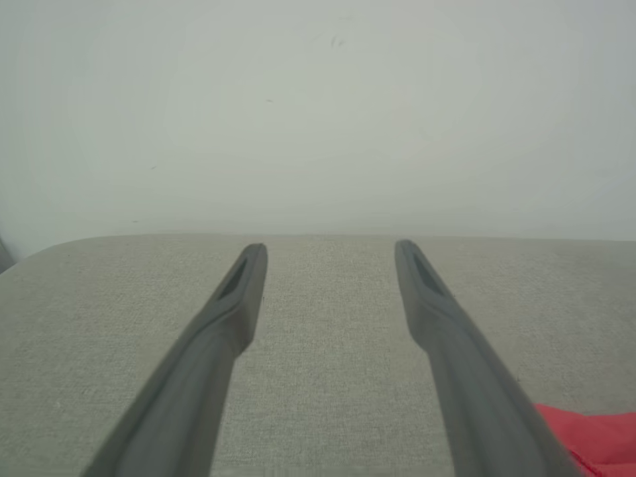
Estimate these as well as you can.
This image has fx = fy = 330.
(1) Need to know if the surface at (293, 18) is further from the camera than the surface at (529, 175).
Solution: No.
(2) Please compute the straight-line distance between the surface at (293, 18) and the surface at (191, 144). (in cm) Round it.
Solution: Estimated: 26 centimeters.
(3) So how far is the surface at (415, 87) from the surface at (10, 148)? (in cm) Round it.
Solution: Roughly 71 centimeters.
(4) Please tell me the depth of the surface at (275, 319) as seen from the camera. (in cm) Round it.
Solution: The surface at (275, 319) sits about 31 centimeters away.
(5) So how far away from us is the surface at (10, 148) in this picture? (in cm) Round it.
Solution: Depth: 59 centimeters.
(6) How much distance separates the camera from the surface at (415, 87)? (in cm) Round it.
Solution: I'd estimate 52 centimeters.
